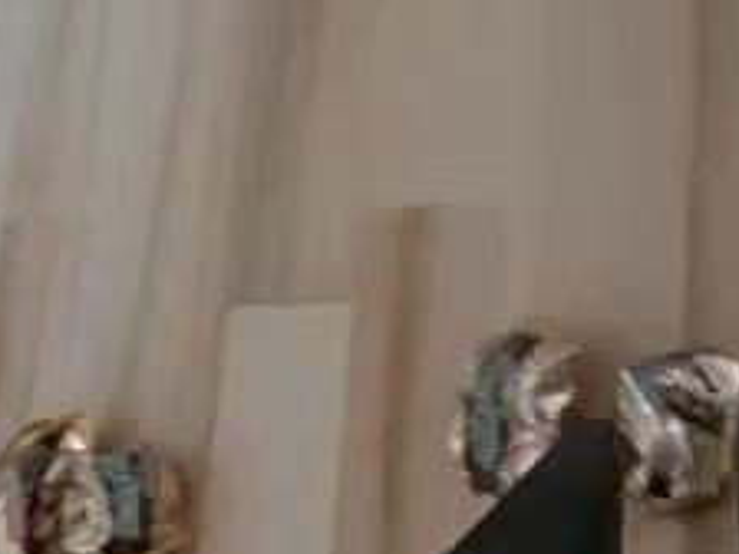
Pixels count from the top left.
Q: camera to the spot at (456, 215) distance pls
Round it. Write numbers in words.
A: Twenty-eight centimetres
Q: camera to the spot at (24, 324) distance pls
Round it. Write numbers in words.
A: Thirty-six centimetres
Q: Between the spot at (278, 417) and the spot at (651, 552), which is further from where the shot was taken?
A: The spot at (278, 417)
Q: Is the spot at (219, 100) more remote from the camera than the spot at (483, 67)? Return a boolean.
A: True
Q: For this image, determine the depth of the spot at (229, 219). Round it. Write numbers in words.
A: Thirty-two centimetres
